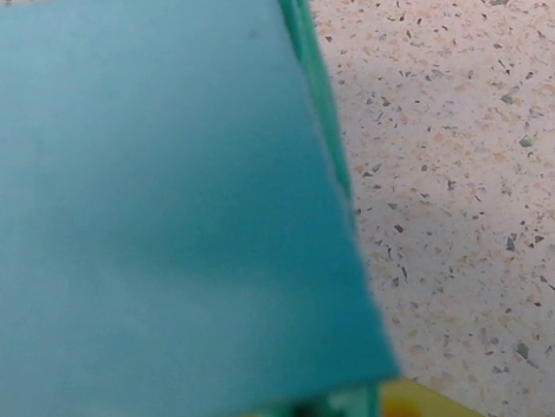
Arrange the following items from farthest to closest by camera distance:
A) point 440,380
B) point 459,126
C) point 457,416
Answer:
1. point 459,126
2. point 440,380
3. point 457,416

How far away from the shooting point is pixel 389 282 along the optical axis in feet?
0.441

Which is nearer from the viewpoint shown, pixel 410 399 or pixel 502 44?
pixel 410 399

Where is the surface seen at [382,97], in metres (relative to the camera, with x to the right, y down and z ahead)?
(0.036, -0.038, 0.157)

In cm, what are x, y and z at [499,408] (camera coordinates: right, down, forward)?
(6.0, 5.4, 12.2)

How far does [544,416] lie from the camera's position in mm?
121

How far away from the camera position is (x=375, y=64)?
16.2 centimetres

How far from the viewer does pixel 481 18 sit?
6.66 inches

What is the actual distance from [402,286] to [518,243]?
40mm

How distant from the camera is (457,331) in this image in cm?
12.9

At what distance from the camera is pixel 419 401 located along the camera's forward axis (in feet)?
0.229

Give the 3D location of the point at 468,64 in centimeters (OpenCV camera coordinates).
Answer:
(6.8, -5.1, 16.2)

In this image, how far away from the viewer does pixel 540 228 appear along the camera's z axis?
14.0cm

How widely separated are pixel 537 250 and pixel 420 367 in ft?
0.171

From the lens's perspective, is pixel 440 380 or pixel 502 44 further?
pixel 502 44

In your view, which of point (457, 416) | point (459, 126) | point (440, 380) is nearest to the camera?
point (457, 416)

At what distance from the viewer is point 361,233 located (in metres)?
0.139

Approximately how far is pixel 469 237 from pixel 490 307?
0.071 ft

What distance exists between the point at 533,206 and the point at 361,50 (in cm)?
7.9

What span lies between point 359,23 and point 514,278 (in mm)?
103

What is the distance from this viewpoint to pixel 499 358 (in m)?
0.127
